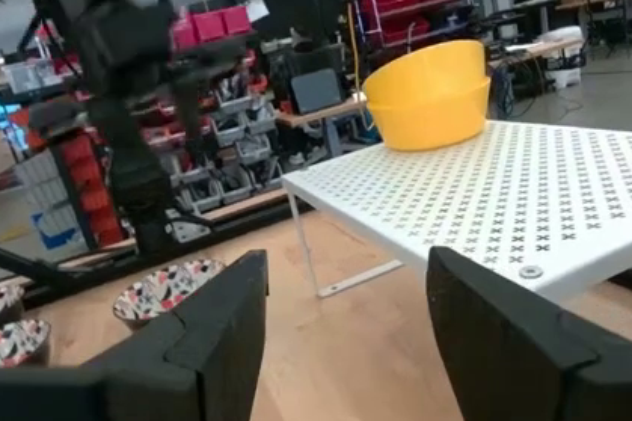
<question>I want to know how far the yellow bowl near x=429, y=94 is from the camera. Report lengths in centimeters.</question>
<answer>42.9cm.</answer>
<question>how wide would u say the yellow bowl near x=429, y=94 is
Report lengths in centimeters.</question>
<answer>4.3cm.</answer>
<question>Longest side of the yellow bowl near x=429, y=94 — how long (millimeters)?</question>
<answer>108mm.</answer>
